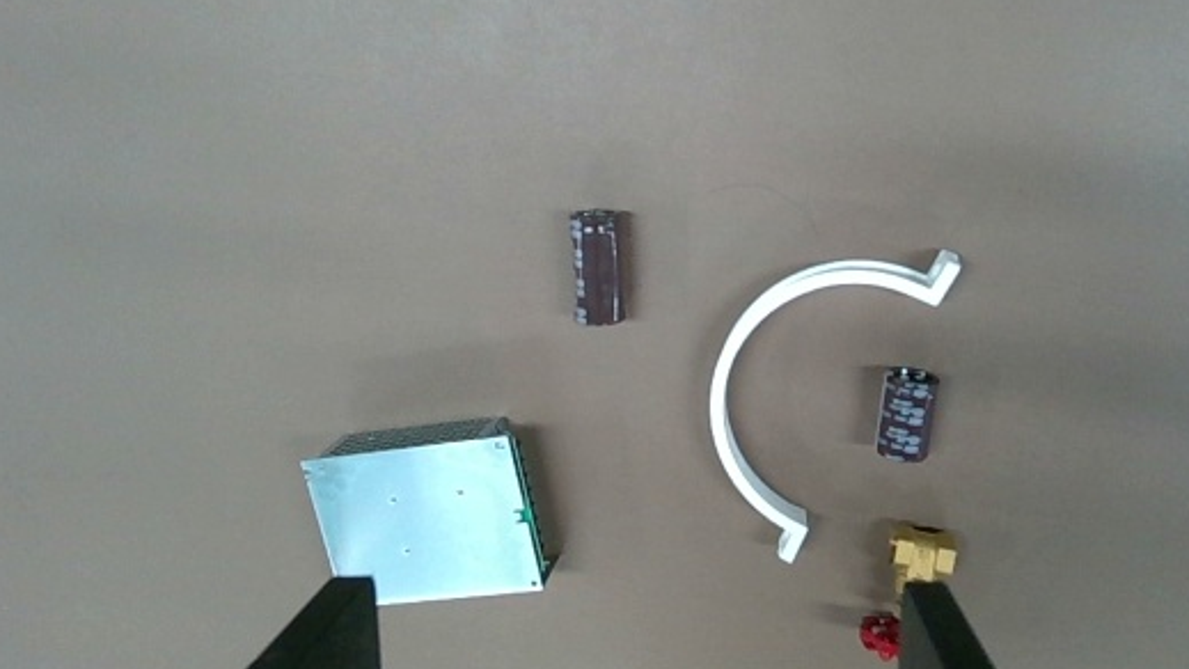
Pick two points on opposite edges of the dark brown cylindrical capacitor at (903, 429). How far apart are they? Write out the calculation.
Actual span ≈ 5.0 cm
Edges: (899, 461), (912, 371)
Span in pixels = √((912 - 899)² + (461 - 371)²) = 91 px
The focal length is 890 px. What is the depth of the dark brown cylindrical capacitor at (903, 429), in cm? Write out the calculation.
Distance from the camera = focal length · actual span / span in pixels = 890 · 5.0 / 91 = 48.9 cm
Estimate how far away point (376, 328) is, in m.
0.537
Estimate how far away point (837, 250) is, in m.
0.496
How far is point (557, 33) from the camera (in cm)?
48.7
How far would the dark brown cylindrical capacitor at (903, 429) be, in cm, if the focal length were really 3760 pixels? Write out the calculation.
Distance from the camera = focal length · actual span / span in pixels = 3760 · 5.0 / 91 = 206.6 cm
